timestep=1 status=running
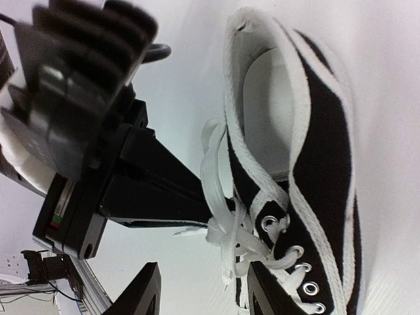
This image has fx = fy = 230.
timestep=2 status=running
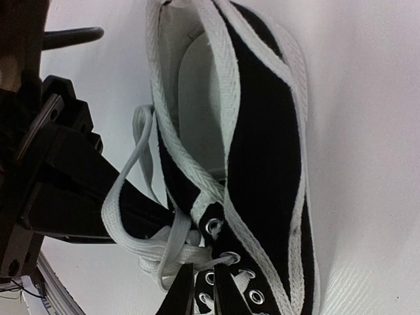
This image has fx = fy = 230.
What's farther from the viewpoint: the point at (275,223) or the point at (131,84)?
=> The point at (131,84).
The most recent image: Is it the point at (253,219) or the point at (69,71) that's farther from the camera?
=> It would be the point at (69,71).
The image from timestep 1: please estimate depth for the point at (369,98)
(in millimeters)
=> 121 millimetres from the camera.
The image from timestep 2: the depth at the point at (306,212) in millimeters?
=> 82 millimetres.
